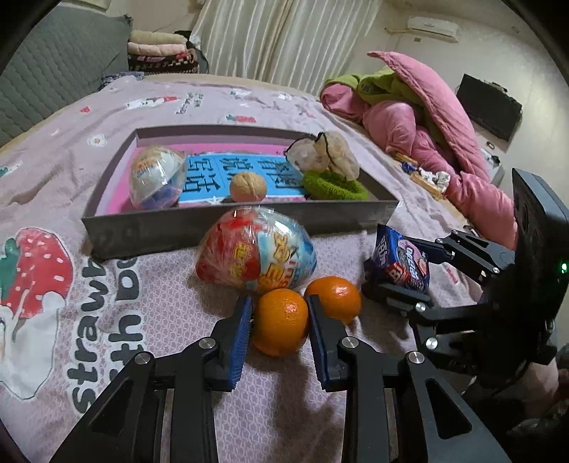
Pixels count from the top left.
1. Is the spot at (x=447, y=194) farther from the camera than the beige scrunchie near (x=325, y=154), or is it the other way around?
the spot at (x=447, y=194)
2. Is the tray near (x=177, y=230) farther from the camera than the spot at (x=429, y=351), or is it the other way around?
the tray near (x=177, y=230)
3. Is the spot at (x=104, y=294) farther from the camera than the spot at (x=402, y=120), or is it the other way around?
the spot at (x=402, y=120)
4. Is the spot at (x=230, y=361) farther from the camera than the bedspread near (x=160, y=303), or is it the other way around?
the bedspread near (x=160, y=303)
